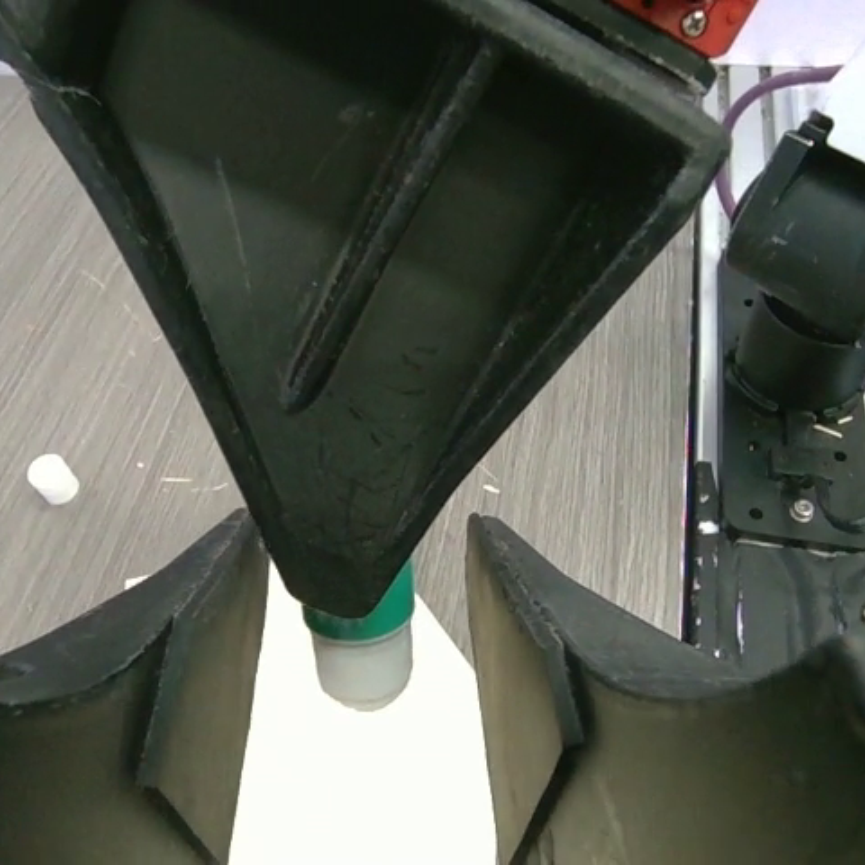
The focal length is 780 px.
- how much distance between gripper fingers and the small white cap at (364,667)
[A] 3.1 centimeters [B] 1.9 centimeters
- [A] 3.1 centimeters
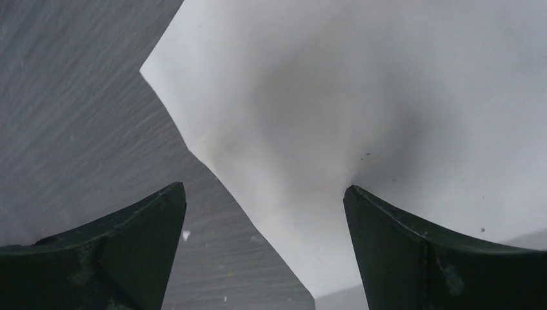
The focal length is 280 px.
- how much distance between gripper fingers and the envelope
[A] 12.9 centimeters [B] 8.7 centimeters [C] 5.9 centimeters
- [C] 5.9 centimeters
